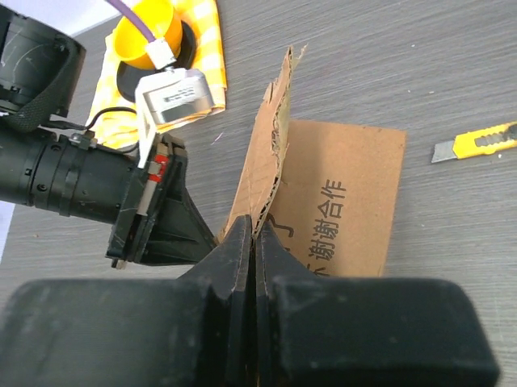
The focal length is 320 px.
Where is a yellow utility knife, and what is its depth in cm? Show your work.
Pixel: (499, 137)
Edge pixels: (471, 131), (477, 155)
Size in pixels = √((477 - 471)² + (155 - 131)²) = 25 px
Real size ≈ 2.3 cm
Distance from the camera = focal length × real size / size in pixels = 320 × 2.3 / 25 = 29.4 cm
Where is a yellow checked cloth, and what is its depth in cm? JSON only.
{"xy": [115, 128], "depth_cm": 47.3}
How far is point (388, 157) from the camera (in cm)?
19.7
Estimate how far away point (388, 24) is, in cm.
36.6
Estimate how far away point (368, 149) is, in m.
0.203
